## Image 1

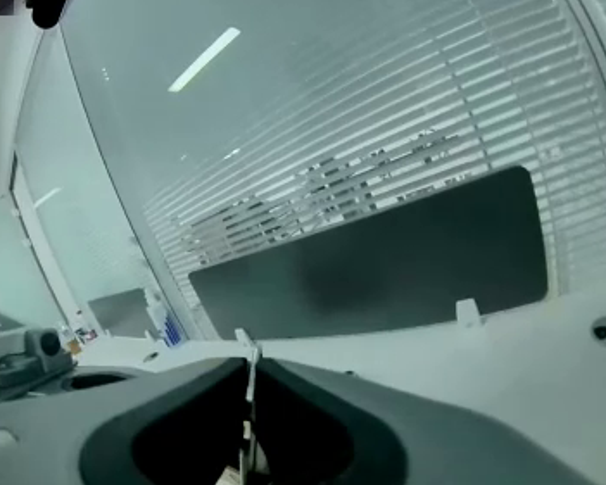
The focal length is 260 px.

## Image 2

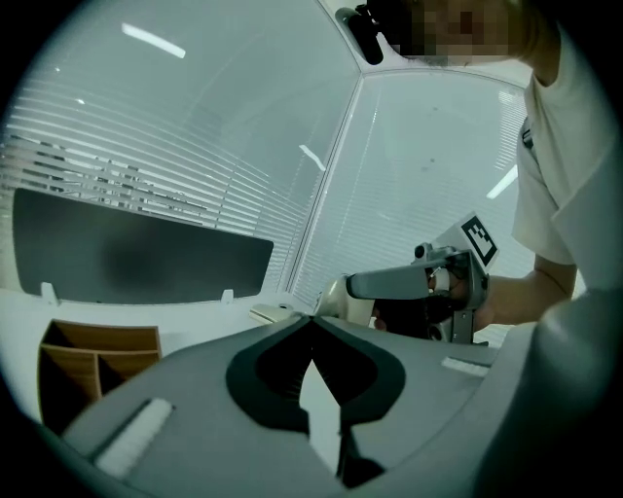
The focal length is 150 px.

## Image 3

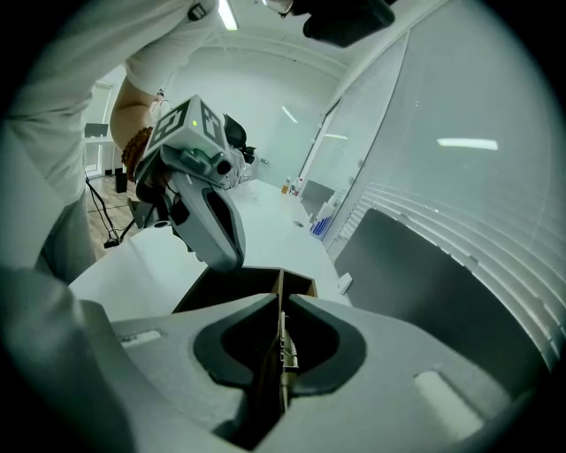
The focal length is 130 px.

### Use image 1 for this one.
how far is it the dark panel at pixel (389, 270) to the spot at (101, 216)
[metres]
1.021 m.

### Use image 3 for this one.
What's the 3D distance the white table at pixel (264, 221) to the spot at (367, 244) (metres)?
0.455 m.

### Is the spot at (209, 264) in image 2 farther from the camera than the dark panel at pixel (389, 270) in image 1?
Nope.

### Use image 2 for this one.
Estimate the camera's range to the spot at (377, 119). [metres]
0.499 m.

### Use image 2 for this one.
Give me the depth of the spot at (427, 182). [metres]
0.408 m.

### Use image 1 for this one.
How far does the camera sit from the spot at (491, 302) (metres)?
0.457 m.

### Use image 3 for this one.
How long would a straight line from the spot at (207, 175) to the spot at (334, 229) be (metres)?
0.580 m.

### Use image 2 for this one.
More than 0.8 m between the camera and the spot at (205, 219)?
Nope.

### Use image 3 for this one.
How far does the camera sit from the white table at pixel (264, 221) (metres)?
0.650 m.

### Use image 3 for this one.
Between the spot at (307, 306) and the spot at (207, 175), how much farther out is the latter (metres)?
0.056 m.

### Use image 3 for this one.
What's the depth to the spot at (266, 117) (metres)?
2.239 m.

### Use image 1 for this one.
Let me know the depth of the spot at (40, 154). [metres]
0.890 m.

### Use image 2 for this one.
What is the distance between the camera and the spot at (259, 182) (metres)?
0.460 m.

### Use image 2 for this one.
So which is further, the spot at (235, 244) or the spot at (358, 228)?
The spot at (358, 228).

